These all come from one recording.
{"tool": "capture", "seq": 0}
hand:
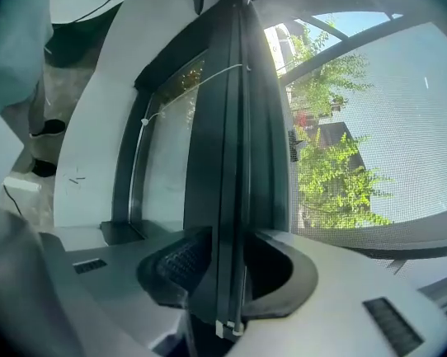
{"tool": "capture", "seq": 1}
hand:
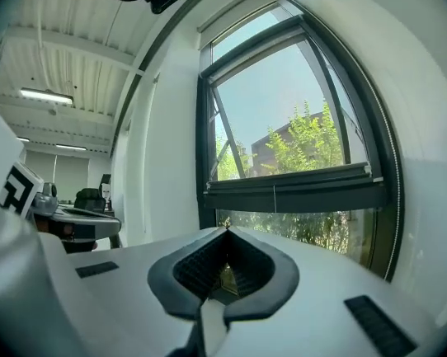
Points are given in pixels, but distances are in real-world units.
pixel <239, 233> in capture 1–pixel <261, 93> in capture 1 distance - 0.718 metres
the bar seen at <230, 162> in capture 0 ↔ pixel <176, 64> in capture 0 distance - 0.610 metres
